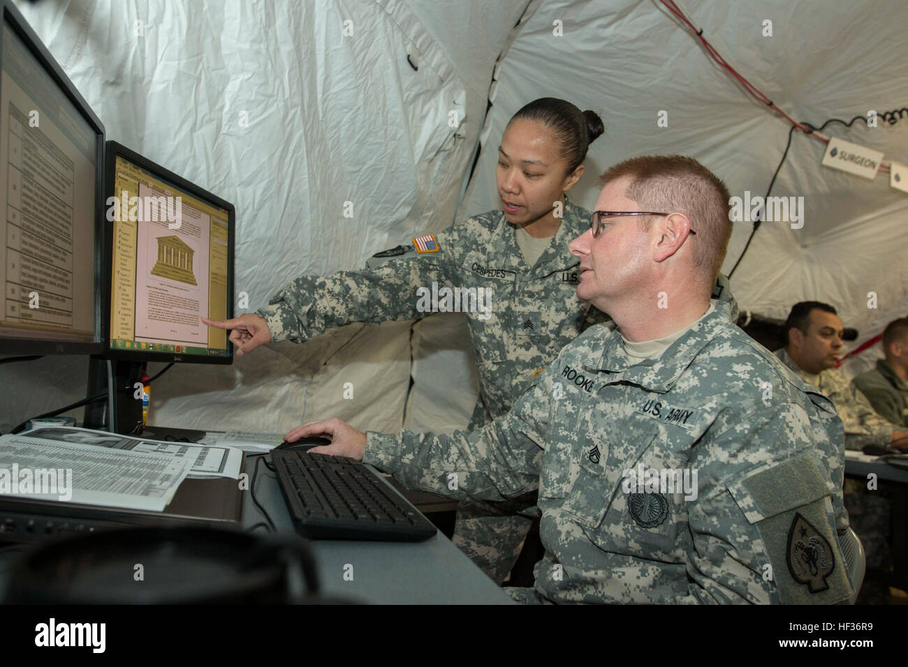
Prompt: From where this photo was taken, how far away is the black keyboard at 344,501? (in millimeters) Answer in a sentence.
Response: The camera is separated from the black keyboard at 344,501 by 905mm.

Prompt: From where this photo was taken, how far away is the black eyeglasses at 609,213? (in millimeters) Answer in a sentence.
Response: The camera is separated from the black eyeglasses at 609,213 by 1194mm.

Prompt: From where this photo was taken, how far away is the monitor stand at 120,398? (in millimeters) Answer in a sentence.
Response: The camera is separated from the monitor stand at 120,398 by 1195mm.

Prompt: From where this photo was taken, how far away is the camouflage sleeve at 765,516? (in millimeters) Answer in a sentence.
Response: The camera is separated from the camouflage sleeve at 765,516 by 889mm.

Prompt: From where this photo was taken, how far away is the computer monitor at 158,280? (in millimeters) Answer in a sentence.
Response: The camera is separated from the computer monitor at 158,280 by 1204mm.

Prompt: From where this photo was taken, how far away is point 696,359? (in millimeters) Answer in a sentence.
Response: The camera is separated from point 696,359 by 1059mm.

